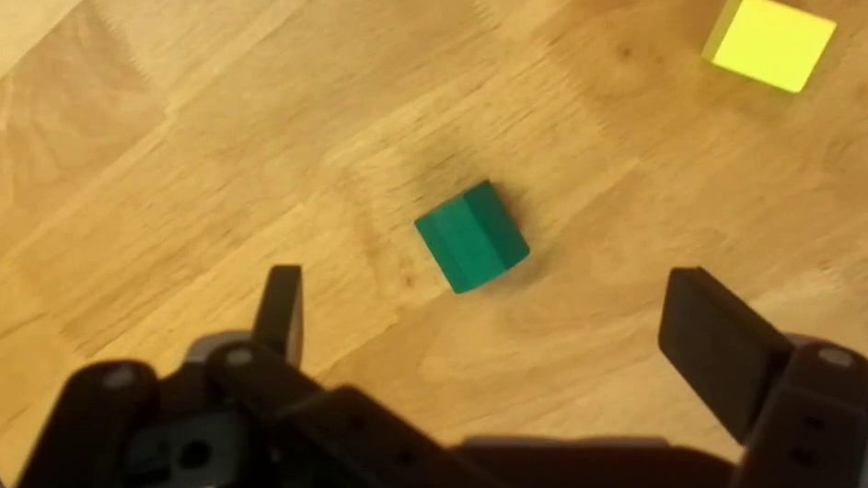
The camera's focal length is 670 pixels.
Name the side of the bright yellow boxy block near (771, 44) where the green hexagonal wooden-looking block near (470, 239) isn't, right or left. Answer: Right
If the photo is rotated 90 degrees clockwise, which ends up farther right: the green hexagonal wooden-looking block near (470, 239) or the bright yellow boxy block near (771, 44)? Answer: The bright yellow boxy block
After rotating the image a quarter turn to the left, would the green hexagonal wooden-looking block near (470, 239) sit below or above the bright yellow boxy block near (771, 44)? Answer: Below
